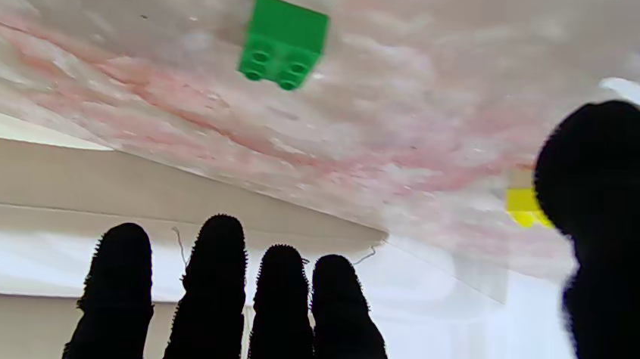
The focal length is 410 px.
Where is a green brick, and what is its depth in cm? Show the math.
Location: (286, 27)
Edge pixels: (272, 80), (294, 5)
Apparent size = sqrt((294 - 272)^2 + (80 - 5)^2) = 78 px
Actual size ≈ 3.2 cm
Depth = focal length * actual size / apparent size = 410 * 3.2 / 78 = 16.8 cm
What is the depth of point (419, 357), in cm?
58.1
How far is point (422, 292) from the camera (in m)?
0.599
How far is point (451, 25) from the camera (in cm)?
16.4
